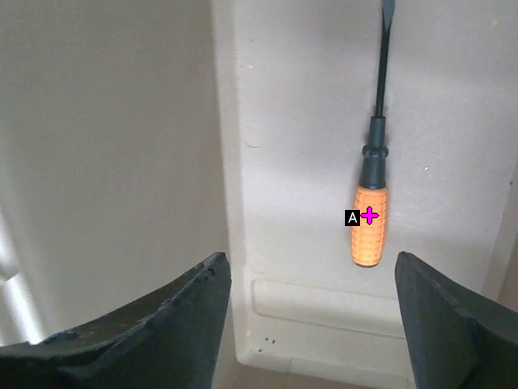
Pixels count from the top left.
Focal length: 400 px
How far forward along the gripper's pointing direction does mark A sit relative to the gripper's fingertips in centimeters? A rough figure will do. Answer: 8
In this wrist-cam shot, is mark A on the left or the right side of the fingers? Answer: right
